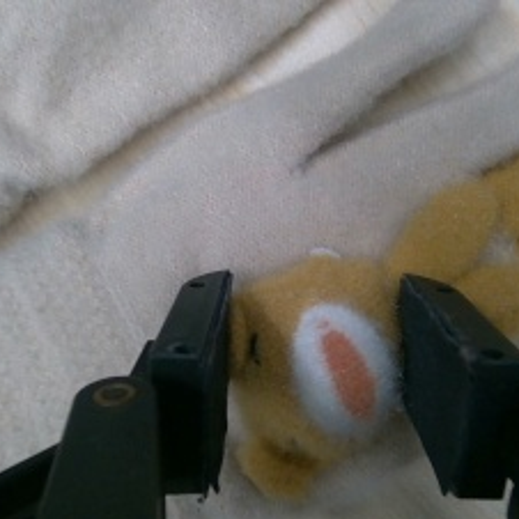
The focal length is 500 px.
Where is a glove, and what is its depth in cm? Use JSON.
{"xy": [258, 189], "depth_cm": 12.0}
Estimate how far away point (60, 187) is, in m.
0.13
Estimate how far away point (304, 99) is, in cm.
12.3
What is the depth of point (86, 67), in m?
0.12
